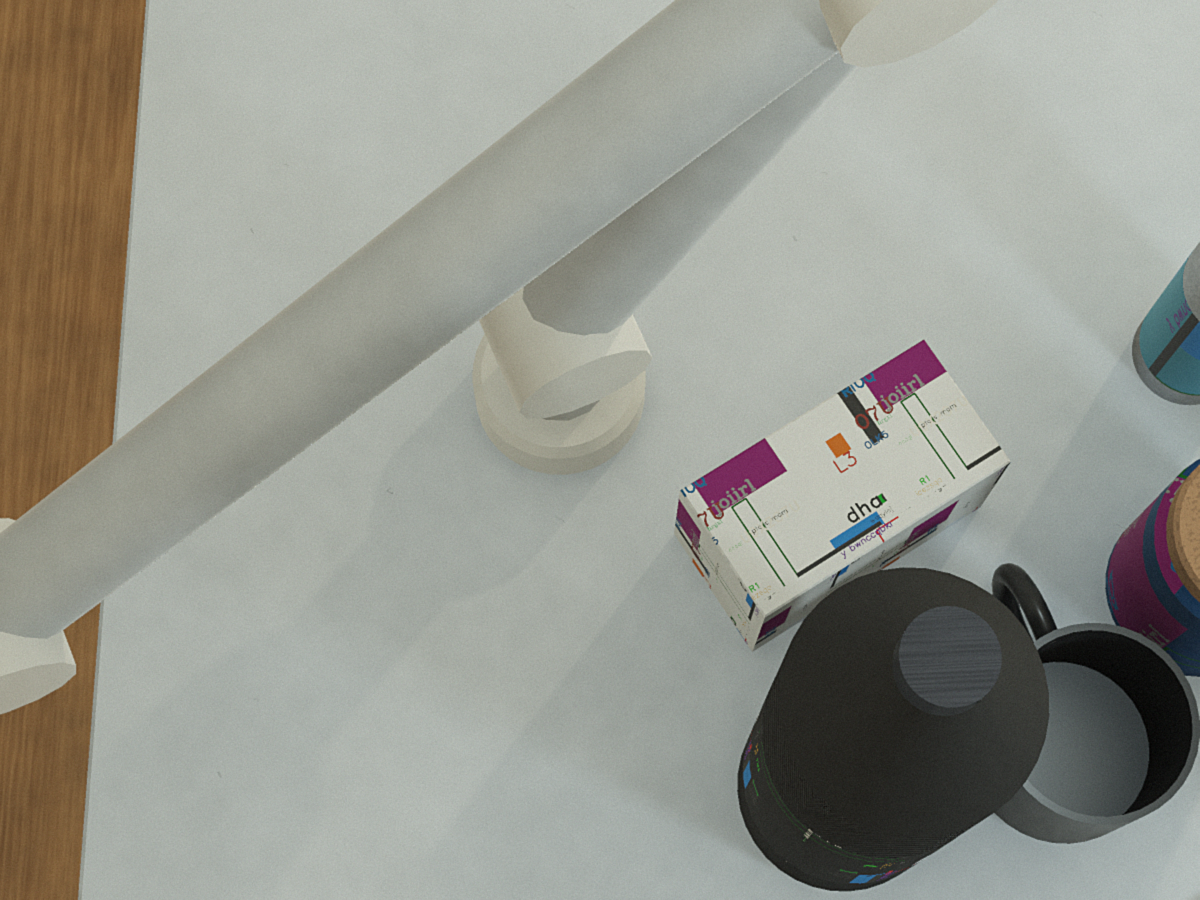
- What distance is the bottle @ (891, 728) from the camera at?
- The depth is 686 mm.
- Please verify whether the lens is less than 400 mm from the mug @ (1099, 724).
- no
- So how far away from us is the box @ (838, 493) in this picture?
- Close to 910 mm.
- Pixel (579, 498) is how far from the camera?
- Roughly 990 mm.
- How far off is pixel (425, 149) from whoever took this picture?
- Maybe 1034 mm.
